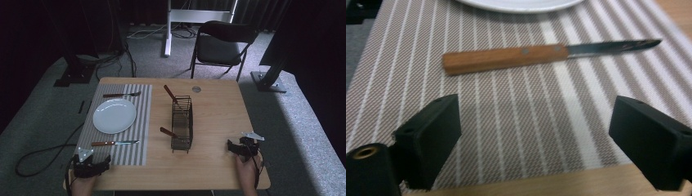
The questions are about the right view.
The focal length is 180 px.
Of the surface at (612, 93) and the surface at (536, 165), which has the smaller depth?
The surface at (536, 165)
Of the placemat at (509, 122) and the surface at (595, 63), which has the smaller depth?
The placemat at (509, 122)
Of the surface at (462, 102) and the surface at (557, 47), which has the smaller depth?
The surface at (462, 102)
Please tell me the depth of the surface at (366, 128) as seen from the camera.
Around 11.2 cm
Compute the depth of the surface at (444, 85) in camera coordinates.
Around 13.2 cm
